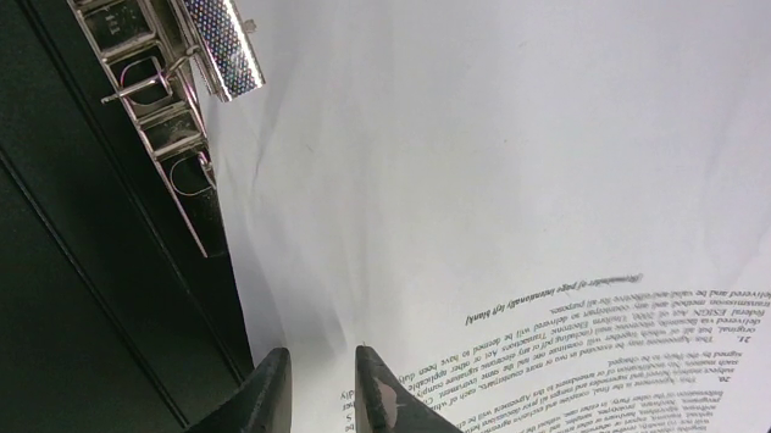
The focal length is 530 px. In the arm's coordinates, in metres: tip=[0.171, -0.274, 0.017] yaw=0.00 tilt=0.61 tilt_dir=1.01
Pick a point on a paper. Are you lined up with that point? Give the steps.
Paper: at (530, 176)
Spot straight below the gripper: (310, 346)
Offset right in the image ≈ 0.073 m
Offset up in the image ≈ 0.046 m
Image right, in the arm's axes = (cos(yaw), sin(yaw)) = (cos(0.00), sin(0.00)) = (1.000, 0.000)
Image up, in the arm's axes = (-sin(yaw), cos(yaw)) = (0.000, 1.000)
Move = offset right × image right + offset up × image up = 0.073 × (1.000, 0.000) + 0.046 × (0.000, 1.000) = (0.073, 0.046) m
New position = tip + move = (0.171, -0.274) + (0.073, 0.046) = (0.244, -0.228) m
Length of the move = √(0.073² + 0.046²) = 0.086 m
Lined up (within 0.02 m)? 0.086 ≥ 0.02, so no
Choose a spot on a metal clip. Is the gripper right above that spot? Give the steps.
Metal clip: at (149, 35)
Spot straight below the gripper: (310, 346)
Offset right in the image ≈ -0.036 m
Offset up in the image ≈ 0.082 m
Image right, in the arm's axes = (cos(yaw), sin(yaw)) = (cos(0.00), sin(0.00)) = (1.000, 0.000)
Image up, in the arm's axes = (-sin(yaw), cos(yaw)) = (0.000, 1.000)
Move = offset right × image right + offset up × image up = -0.036 × (1.000, 0.000) + 0.082 × (0.000, 1.000) = (-0.036, 0.082) m
New position = tip + move = (0.171, -0.274) + (-0.036, 0.082) = (0.135, -0.192) m
Length of the move = √((-0.036)² + 0.082²) = 0.090 m
Lined up (within 0.02 m)? 0.090 ≥ 0.02, so no
